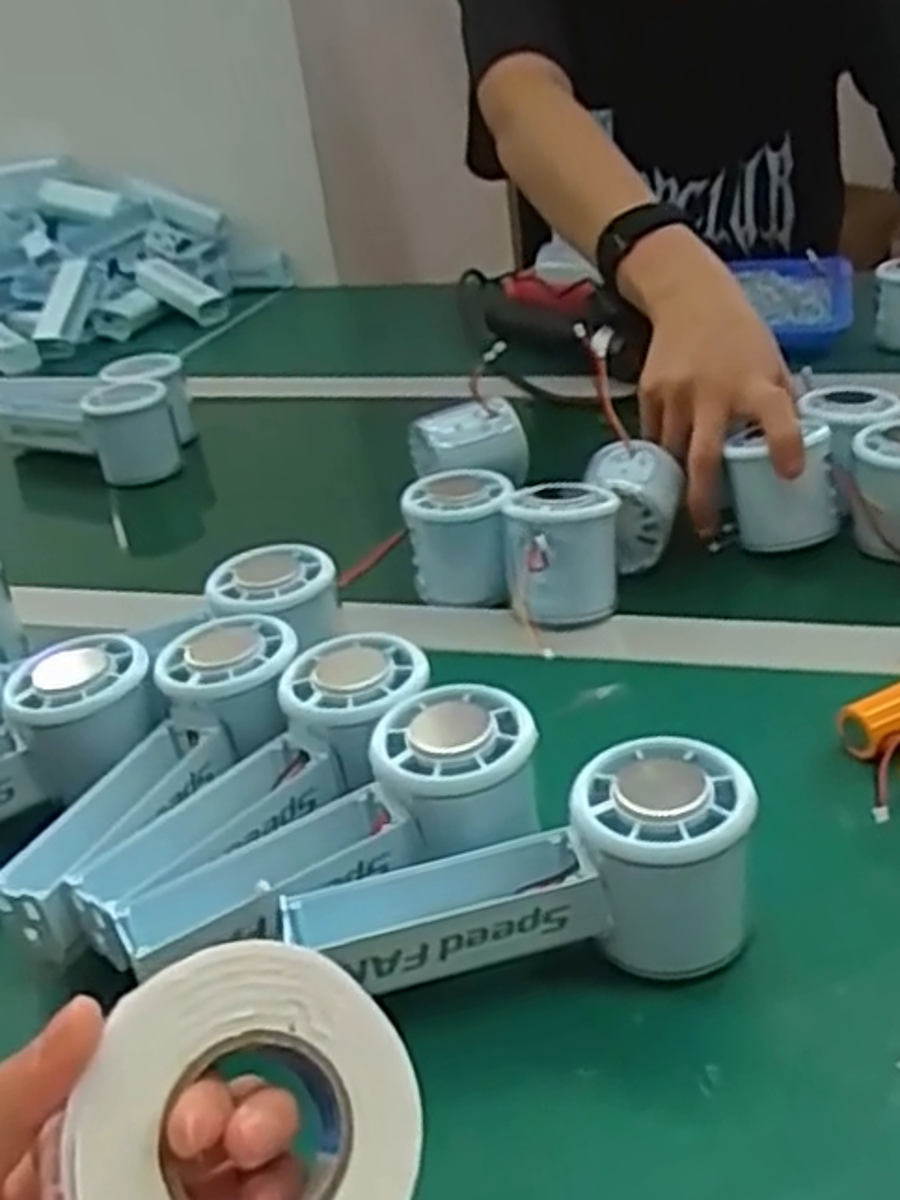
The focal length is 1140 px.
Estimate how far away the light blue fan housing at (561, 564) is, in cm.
56.9
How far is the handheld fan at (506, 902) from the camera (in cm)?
37.2
